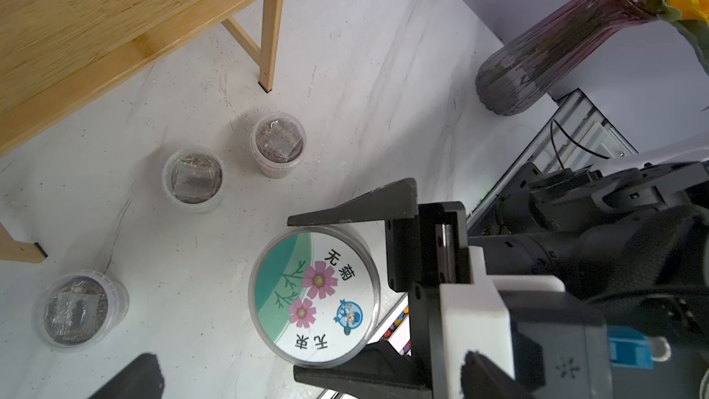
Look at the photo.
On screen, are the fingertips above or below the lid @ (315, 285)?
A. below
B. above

A.

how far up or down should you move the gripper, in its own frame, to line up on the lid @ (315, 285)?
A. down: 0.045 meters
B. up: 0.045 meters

A.

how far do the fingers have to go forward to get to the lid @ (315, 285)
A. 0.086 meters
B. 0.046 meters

A.

